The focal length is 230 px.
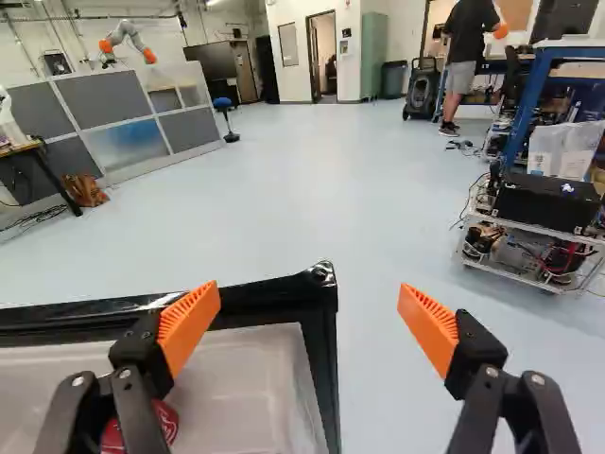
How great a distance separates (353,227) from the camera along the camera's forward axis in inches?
65.73

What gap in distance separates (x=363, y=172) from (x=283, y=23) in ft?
22.887

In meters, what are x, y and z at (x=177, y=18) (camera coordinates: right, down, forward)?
(-4.029, -6.526, 6.539)

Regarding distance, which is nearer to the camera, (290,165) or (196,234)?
(196,234)

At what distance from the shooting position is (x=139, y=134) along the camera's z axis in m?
2.926

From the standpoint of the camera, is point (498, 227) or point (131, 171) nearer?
point (498, 227)

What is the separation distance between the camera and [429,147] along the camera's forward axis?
2.977 m

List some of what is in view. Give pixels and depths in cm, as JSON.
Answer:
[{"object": "wheeled cart", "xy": [529, 248], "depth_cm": 100.9}]

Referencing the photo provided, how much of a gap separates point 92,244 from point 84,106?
5.957 feet

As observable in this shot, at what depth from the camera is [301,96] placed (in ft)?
23.845

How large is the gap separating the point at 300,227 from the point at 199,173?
1.956 meters

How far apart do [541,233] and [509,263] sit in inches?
9.42

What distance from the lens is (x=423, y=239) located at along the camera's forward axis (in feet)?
4.879

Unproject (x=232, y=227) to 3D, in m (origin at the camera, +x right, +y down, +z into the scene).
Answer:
(-0.638, -0.070, 1.808)

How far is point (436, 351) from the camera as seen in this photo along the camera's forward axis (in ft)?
0.425

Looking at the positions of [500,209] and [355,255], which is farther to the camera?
[355,255]

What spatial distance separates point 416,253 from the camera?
139.0cm

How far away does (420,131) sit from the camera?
3621 mm
